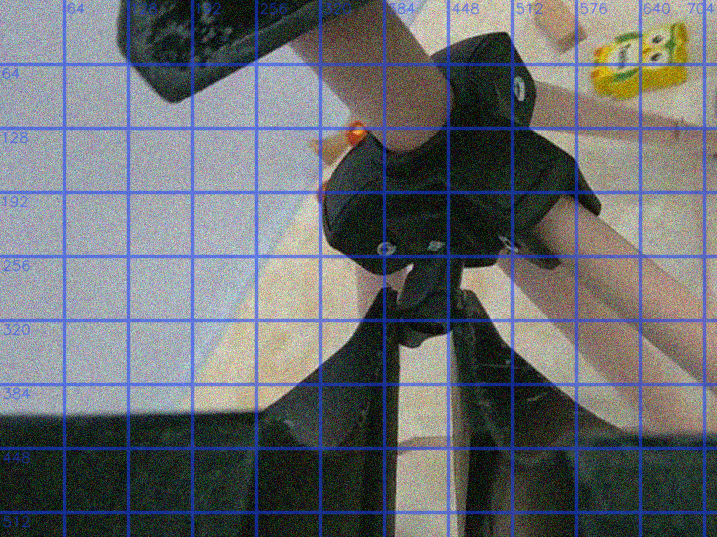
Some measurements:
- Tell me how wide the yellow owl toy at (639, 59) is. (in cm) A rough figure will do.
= 7
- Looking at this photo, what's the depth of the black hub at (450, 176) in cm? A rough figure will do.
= 12
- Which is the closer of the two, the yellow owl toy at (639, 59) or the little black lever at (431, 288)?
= little black lever
